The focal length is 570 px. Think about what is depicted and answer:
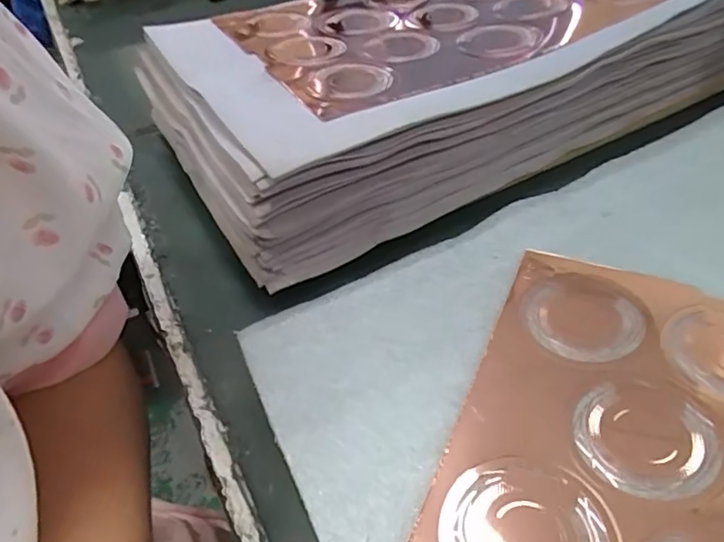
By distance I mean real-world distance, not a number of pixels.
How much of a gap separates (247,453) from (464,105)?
214 mm

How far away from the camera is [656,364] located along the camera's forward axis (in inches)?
9.67

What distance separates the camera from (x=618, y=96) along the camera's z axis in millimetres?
366

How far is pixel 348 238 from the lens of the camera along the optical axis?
31.7cm

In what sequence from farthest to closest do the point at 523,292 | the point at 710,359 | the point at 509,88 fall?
the point at 509,88
the point at 523,292
the point at 710,359

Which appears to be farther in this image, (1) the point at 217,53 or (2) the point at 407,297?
(1) the point at 217,53

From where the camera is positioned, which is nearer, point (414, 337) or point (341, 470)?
point (341, 470)

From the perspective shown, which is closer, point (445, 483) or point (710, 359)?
point (445, 483)

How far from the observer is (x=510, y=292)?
0.289 meters

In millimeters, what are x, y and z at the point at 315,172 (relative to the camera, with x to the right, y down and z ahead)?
(-24, -51, 290)

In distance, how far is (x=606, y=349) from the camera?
255mm

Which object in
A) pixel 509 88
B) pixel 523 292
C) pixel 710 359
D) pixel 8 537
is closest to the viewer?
pixel 8 537

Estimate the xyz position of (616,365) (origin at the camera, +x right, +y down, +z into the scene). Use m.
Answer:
(0.114, 0.042, 0.249)

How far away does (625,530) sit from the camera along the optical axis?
19.8 centimetres

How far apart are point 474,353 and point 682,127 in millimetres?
253

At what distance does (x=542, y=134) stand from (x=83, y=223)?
26.6 centimetres

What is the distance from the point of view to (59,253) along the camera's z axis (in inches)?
8.00

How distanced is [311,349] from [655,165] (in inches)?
9.81

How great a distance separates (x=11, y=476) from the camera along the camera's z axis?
174mm

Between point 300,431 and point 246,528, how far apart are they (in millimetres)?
43

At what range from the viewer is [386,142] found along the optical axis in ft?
0.980

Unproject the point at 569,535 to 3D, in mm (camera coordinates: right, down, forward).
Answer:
(74, 94, 199)

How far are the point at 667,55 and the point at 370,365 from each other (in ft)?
0.980
